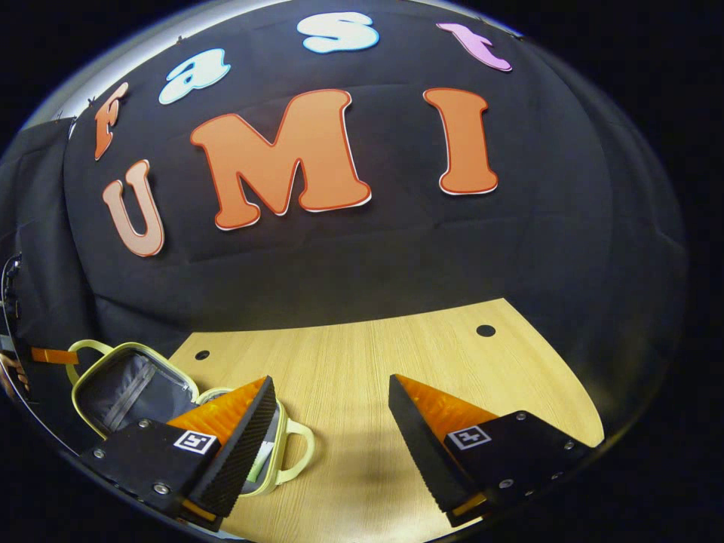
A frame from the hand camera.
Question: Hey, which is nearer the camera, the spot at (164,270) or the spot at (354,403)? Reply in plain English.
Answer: The spot at (354,403) sits closer.

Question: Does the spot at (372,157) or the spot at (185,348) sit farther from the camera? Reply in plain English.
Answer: The spot at (185,348) is further away.

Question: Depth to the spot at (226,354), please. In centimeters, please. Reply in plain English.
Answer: It's roughly 58.3 cm from the lens.

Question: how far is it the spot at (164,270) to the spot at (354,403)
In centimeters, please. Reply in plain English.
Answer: Close to 64.5 cm.

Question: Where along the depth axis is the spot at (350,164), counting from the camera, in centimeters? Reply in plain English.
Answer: Somewhere near 43.8 cm.

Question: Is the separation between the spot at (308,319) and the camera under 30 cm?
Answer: No

